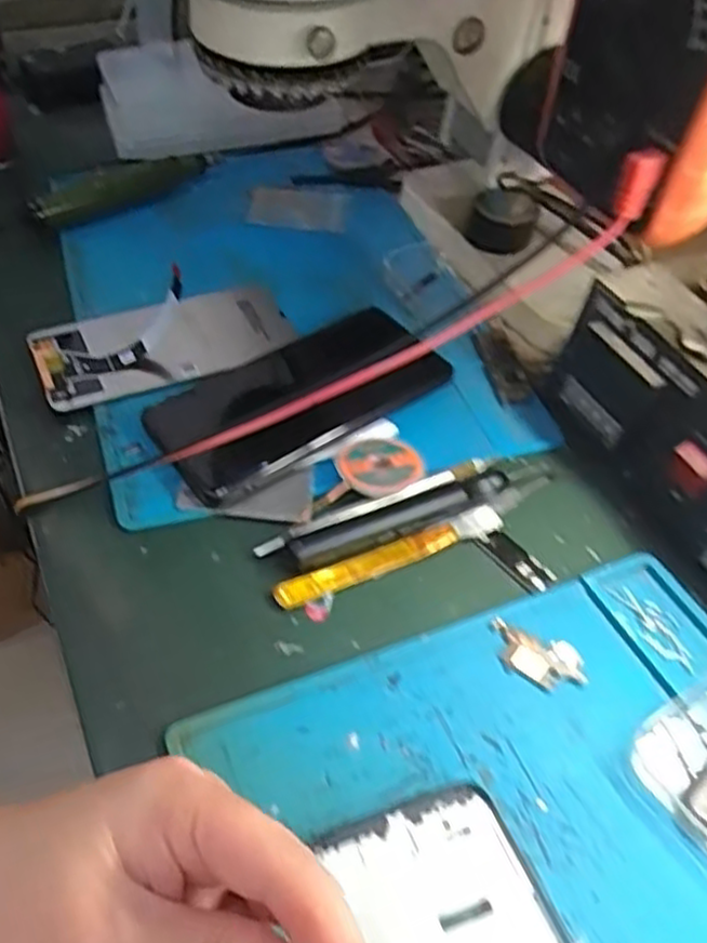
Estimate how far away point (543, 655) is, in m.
0.326
